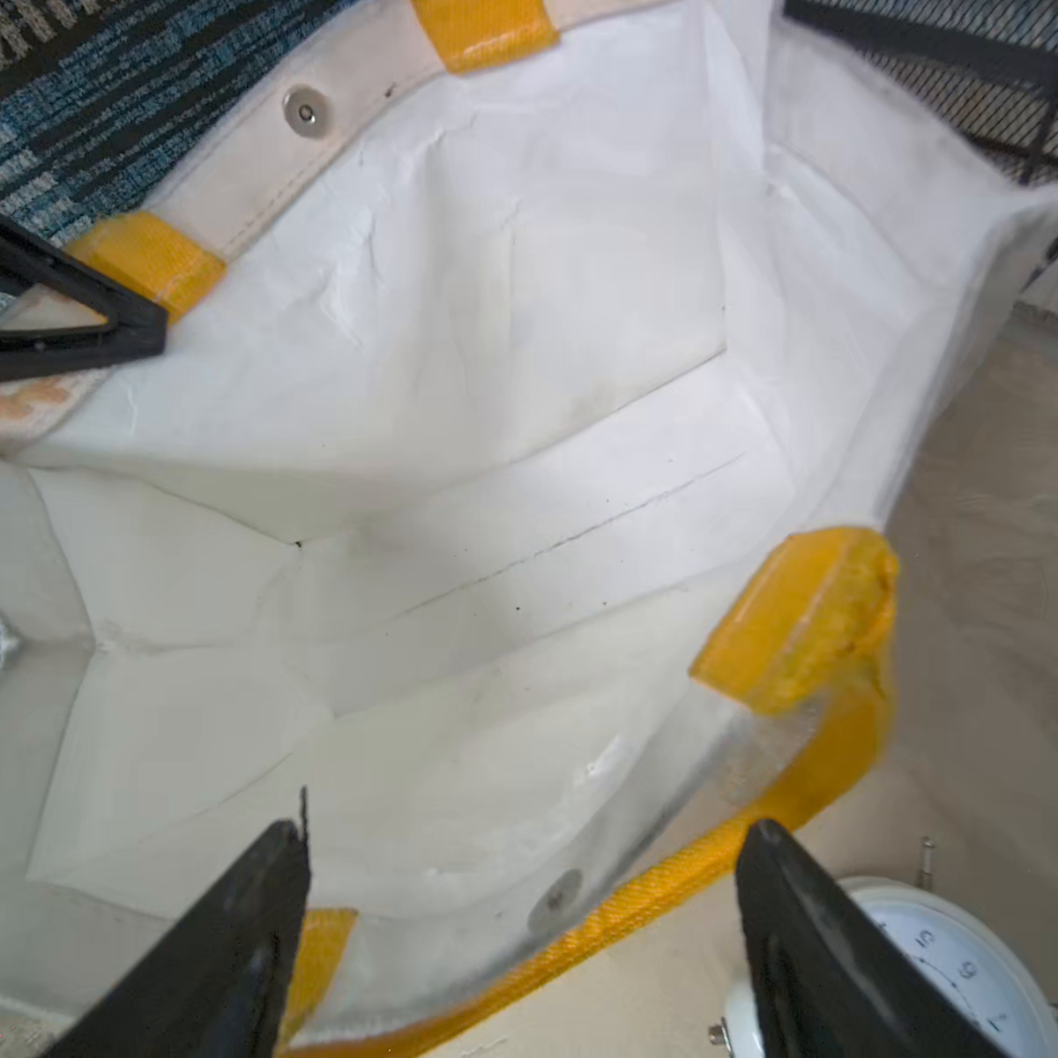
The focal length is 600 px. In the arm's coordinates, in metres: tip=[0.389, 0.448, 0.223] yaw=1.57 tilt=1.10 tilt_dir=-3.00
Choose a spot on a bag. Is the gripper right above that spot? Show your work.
Bag: pixel (420, 459)
Spot straight below the gripper: (646, 934)
Offset right in the image ≈ -0.088 m
Offset up in the image ≈ 0.191 m
Image right, in the arm's axes = (cos(yaw), sin(yaw)) = (cos(1.57), sin(1.57)) = (0.001, 1.000)
Image up, in the arm's axes = (-sin(yaw), cos(yaw)) = (-1.000, 0.001)
Move = offset right × image right + offset up × image up = -0.088 × (0.001, 1.000) + 0.191 × (-1.000, 0.001) = (-0.191, -0.088) m
New position = tip + move = (0.389, 0.448) + (-0.191, -0.088) = (0.198, 0.360) m
Length of the move = √((-0.191)² + (-0.088)²) = 0.210 m
Lined up (within 0.02 m)? 0.210 ≥ 0.02, so no
